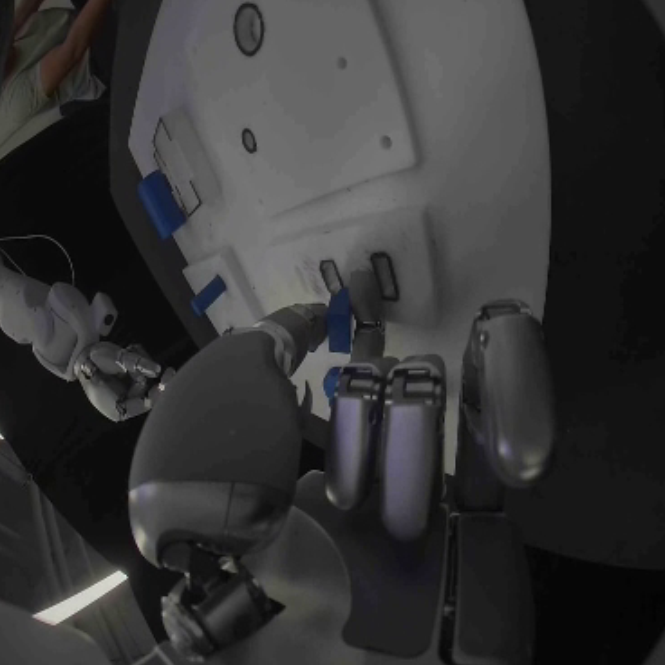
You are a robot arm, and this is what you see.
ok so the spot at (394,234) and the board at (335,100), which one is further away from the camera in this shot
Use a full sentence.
In this photo, of the spot at (394,234) and the board at (335,100), the more distant one is the spot at (394,234).
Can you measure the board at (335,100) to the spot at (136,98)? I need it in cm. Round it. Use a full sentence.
Measured in 3D, the distance from the board at (335,100) to the spot at (136,98) is 26 cm.
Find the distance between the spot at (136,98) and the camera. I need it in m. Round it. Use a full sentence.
The spot at (136,98) sits 0.17 m from the camera.
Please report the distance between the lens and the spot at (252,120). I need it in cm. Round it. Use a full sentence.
Measured from the camera, the spot at (252,120) is 11 cm away.
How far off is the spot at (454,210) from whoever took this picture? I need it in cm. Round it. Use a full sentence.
Relative to the camera, the spot at (454,210) sits at a depth of 9 cm.
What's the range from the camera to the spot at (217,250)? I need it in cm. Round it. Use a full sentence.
The distance from the camera to the spot at (217,250) is 24 cm.
